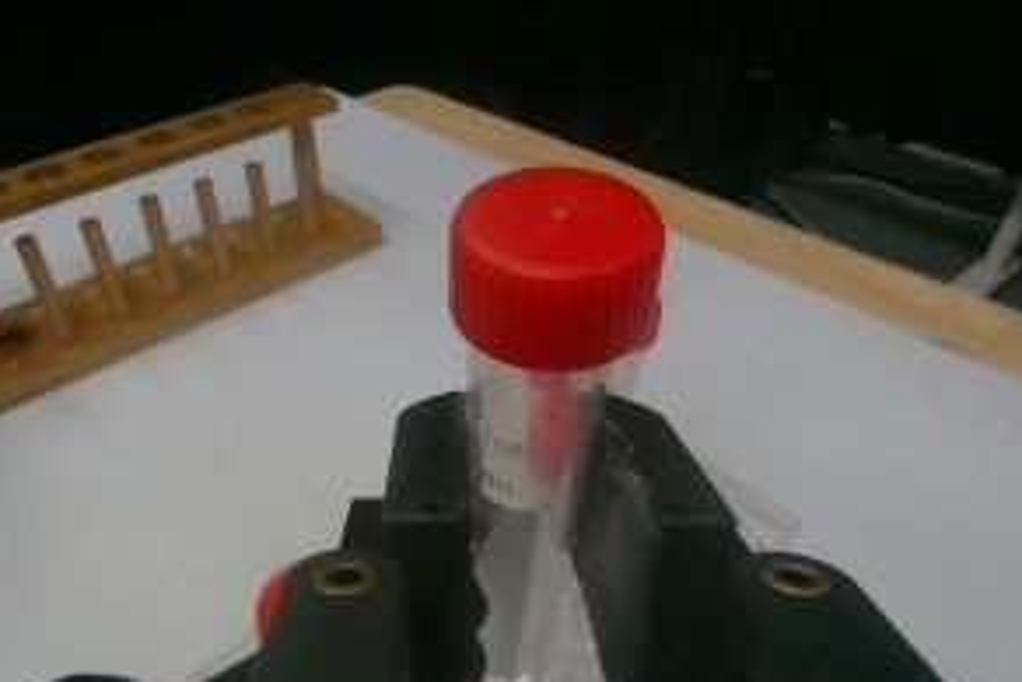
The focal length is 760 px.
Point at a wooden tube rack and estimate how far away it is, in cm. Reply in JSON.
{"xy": [33, 344], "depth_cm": 38.8}
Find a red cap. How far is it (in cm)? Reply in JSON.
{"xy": [558, 225], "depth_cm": 5.9}
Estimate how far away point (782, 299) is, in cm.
43.0
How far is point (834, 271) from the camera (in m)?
0.48
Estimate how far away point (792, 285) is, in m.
0.44
